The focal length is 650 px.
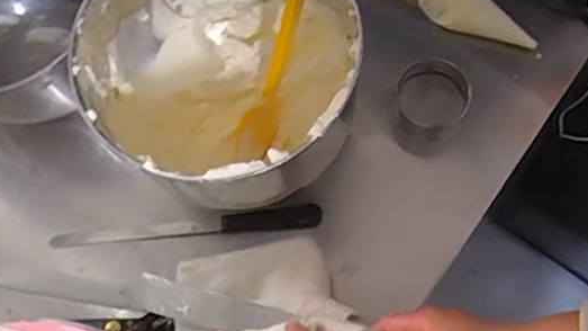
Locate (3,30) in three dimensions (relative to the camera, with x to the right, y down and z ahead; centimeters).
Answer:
(-32.1, -15.1, 74.9)

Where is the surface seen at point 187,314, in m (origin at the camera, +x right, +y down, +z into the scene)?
(-0.092, 0.130, 0.592)

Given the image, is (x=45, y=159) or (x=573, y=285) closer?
(x=45, y=159)

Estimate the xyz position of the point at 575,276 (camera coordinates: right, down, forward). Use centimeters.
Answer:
(56.4, 22.1, 128.4)

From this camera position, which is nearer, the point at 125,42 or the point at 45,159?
the point at 125,42

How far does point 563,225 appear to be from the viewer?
1250 mm

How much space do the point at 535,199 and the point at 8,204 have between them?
3.070 feet

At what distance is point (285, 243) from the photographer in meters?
0.624

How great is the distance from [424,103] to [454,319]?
0.874 feet

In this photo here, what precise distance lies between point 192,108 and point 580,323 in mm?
383

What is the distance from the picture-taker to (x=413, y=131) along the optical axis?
0.669 meters

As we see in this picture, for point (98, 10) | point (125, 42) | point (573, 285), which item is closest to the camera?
point (98, 10)

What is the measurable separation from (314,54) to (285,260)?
0.194 meters

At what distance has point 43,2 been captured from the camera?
0.746 meters

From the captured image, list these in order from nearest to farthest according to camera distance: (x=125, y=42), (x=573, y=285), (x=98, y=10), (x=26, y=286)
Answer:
1. (x=98, y=10)
2. (x=125, y=42)
3. (x=26, y=286)
4. (x=573, y=285)

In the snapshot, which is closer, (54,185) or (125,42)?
(125,42)

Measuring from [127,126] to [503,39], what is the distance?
15.56 inches

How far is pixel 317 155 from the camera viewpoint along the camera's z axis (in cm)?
63.9

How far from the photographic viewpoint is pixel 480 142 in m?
1.043

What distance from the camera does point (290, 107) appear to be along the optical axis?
612 millimetres

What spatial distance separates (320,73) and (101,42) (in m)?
0.189

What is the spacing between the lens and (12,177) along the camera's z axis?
0.708m

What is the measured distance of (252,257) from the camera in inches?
24.37
